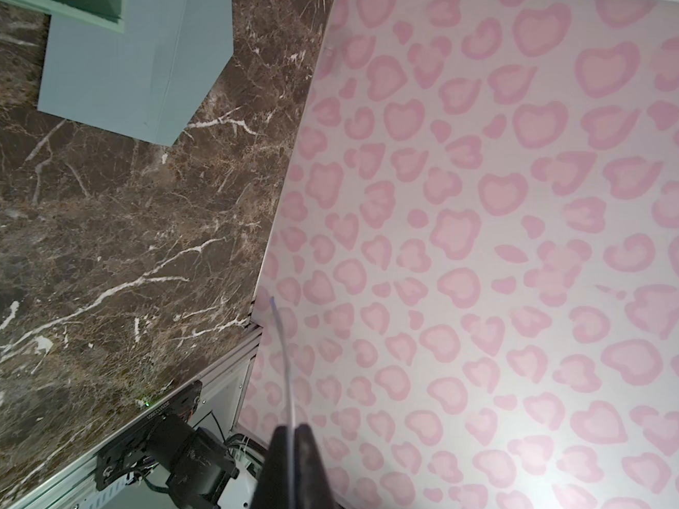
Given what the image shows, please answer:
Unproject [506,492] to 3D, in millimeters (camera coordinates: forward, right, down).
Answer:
(704, 305, 417)

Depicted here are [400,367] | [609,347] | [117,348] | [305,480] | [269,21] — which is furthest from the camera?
[400,367]

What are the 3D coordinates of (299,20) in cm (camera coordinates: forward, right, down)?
(48.7, -6.1, -31.6)

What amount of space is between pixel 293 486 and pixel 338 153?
65.9 cm

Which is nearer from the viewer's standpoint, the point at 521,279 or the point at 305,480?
the point at 305,480

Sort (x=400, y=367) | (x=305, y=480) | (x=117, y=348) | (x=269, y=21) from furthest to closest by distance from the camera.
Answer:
(x=400, y=367) > (x=269, y=21) > (x=117, y=348) > (x=305, y=480)

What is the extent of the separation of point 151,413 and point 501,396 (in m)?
0.606

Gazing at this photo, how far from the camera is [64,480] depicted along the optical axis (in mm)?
390

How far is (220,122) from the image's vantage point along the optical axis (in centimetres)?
41.2

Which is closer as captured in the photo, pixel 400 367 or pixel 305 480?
pixel 305 480

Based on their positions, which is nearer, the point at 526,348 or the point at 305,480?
the point at 305,480

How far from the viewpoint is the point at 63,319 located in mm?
308

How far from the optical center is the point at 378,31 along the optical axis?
62.6 cm

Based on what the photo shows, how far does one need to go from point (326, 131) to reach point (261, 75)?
24.8 cm

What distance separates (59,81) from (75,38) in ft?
0.104

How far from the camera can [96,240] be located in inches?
12.24

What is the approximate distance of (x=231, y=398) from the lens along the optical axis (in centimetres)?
78.8

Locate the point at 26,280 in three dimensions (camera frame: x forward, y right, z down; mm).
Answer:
(262, -268, 21)

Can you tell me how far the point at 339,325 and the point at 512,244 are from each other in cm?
35.6

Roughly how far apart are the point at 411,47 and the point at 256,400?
2.615 feet

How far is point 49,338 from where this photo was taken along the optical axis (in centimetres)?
30.2

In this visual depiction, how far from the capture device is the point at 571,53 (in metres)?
0.551

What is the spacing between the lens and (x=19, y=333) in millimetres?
272
